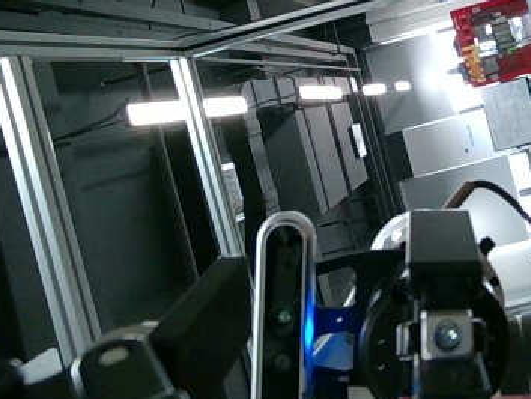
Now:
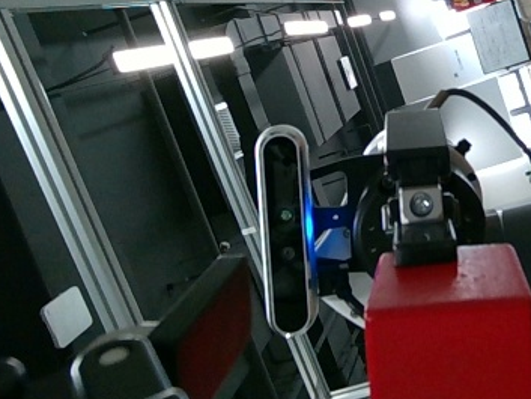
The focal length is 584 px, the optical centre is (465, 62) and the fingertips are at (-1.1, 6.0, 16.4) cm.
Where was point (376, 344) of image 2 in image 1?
out of view
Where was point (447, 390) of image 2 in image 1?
out of view
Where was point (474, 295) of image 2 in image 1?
out of view
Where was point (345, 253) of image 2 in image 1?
[346, 363]
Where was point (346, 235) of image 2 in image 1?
[349, 341]
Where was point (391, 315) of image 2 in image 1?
out of view
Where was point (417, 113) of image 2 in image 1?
[443, 214]
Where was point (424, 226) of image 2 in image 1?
[450, 364]
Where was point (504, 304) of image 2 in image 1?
out of view
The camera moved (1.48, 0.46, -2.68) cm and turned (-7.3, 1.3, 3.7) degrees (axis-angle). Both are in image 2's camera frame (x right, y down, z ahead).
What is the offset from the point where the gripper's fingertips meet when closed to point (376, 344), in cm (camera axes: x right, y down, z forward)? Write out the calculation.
Same point in image 1: out of view, so can't triangulate
Estimated depth ≈ 15.6 cm
Right of the camera = (x - centre x) * depth / focal length = (376 - 465) * 15.6 / 584 = -2.4 cm
Down from the camera = (y - centre y) * depth / focal length = (344 - 62) * 15.6 / 584 = 7.5 cm
From the fingertips = (right, down, depth) - fingertips = (-2.4, 7.5, 15.6) - (-1.1, 6.0, 16.4) = (-1.3, 1.5, -0.8) cm
Would closing now pinch that exact spot? maybe
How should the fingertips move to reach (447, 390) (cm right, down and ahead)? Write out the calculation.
Same point in image 1: out of view, so can't triangulate
Estimated depth ≈ 15.4 cm
Right of the camera = (x - centre x) * depth / focal length = (447 - 465) * 15.4 / 584 = -0.5 cm
Down from the camera = (y - centre y) * depth / focal length = (390 - 62) * 15.4 / 584 = 8.6 cm
From the fingertips = (right, down, depth) - fingertips = (-0.5, 8.6, 15.4) - (-1.1, 6.0, 16.4) = (0.6, 2.6, -1.0) cm
Would closing now pinch that exact spot? no
